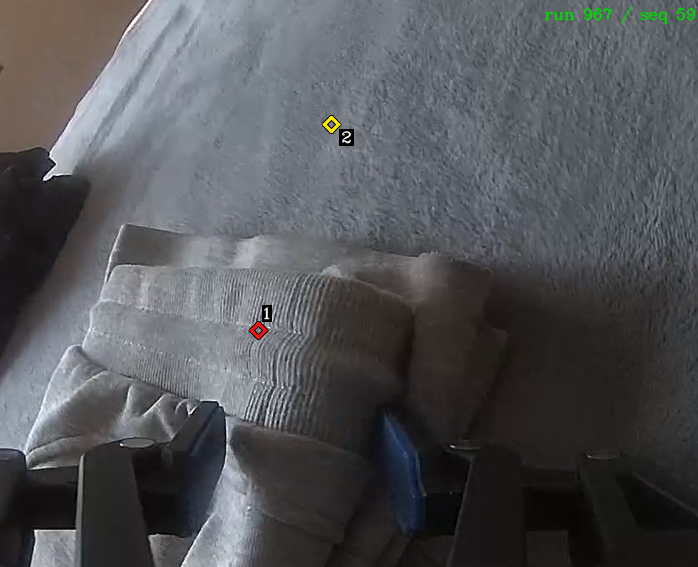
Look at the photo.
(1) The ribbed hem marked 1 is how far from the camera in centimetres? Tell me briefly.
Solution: Depth: 16.2 centimeters.
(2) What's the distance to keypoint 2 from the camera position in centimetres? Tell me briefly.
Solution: Roughly 30.4 centimeters from the viewpoint.
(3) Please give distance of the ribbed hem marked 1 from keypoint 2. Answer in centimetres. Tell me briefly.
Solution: 17.0 centimeters or so.
